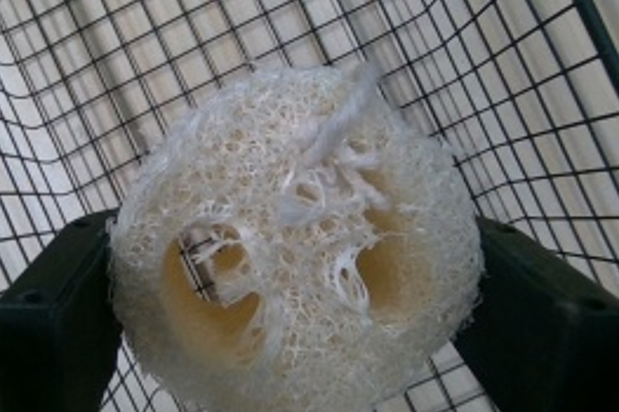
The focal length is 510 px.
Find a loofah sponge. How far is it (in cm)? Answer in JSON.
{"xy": [295, 248], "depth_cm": 7.0}
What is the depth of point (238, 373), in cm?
7.3
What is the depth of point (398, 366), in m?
0.073
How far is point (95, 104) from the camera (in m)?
0.190
